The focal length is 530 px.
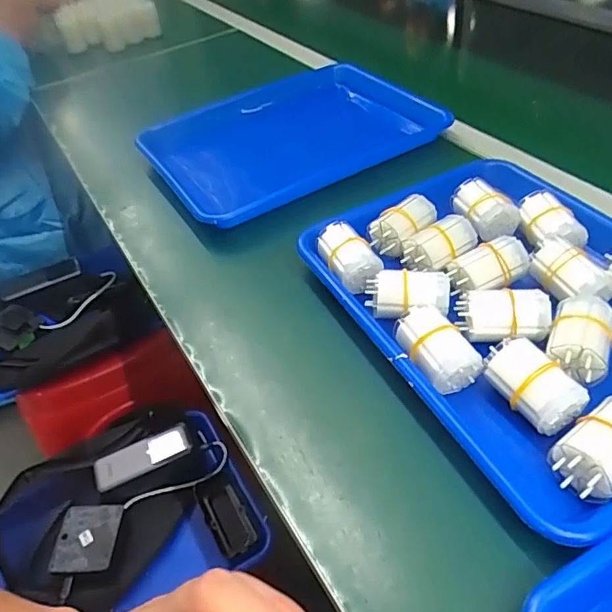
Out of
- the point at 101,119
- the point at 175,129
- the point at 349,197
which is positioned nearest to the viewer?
the point at 349,197

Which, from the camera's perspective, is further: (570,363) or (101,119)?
(101,119)

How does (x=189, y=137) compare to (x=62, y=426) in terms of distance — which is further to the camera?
(x=62, y=426)

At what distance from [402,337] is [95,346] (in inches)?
20.42

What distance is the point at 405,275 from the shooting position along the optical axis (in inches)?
16.60

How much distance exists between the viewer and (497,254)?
0.425 metres

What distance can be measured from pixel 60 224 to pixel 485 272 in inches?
34.71

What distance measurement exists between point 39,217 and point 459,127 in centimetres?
78.4

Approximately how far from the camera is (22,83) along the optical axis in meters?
0.872

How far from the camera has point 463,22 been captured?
1.671m

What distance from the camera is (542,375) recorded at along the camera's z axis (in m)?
0.335

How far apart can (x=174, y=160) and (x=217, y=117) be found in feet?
0.280

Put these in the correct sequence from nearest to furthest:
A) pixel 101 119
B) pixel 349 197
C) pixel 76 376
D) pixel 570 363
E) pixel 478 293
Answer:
1. pixel 570 363
2. pixel 478 293
3. pixel 349 197
4. pixel 76 376
5. pixel 101 119

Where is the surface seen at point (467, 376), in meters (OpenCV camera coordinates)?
(0.113, 0.049, 0.368)

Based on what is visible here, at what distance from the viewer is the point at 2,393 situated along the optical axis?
74.6 cm

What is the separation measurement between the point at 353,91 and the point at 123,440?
592 millimetres

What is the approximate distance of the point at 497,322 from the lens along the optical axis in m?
0.384

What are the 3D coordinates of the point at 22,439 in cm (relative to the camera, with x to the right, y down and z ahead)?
(-70.1, 33.1, 130.2)

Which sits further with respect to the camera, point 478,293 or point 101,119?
point 101,119

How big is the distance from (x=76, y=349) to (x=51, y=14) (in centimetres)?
78.5

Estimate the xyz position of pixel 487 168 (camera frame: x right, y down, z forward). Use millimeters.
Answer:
(185, -140, 537)

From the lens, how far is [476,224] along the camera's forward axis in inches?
18.65

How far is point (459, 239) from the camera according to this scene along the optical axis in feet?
1.471
